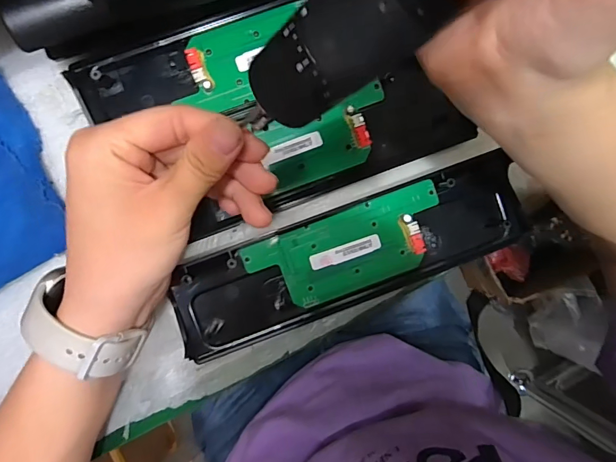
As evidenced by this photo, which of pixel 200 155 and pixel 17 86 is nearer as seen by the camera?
pixel 200 155

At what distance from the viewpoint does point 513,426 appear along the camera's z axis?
29.1 centimetres

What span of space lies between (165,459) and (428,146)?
98.4cm

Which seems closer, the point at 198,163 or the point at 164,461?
the point at 198,163

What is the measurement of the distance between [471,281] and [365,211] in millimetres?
892

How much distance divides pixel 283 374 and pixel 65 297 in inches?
11.86

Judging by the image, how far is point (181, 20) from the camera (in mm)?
269

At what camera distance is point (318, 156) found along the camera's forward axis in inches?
11.25

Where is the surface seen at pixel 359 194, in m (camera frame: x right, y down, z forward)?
(0.036, -0.025, 0.293)

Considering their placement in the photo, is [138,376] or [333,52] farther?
[138,376]

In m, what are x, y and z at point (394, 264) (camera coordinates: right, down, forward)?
(0.059, 0.023, 0.289)

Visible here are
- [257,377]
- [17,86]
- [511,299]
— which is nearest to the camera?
[17,86]

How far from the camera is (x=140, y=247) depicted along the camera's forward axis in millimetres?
187

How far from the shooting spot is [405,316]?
0.474m

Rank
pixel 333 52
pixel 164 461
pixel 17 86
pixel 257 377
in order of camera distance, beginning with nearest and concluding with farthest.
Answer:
1. pixel 333 52
2. pixel 17 86
3. pixel 257 377
4. pixel 164 461

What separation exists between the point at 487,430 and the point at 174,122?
0.280 metres

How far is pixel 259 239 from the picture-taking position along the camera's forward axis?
0.280 metres

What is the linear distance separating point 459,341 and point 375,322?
0.117m

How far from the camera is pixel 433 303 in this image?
499 millimetres

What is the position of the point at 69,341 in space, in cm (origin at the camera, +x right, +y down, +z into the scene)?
(-10.8, 5.0, 19.2)

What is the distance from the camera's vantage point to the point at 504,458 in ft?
0.850

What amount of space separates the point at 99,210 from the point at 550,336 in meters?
1.077

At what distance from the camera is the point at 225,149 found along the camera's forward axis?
18.5cm
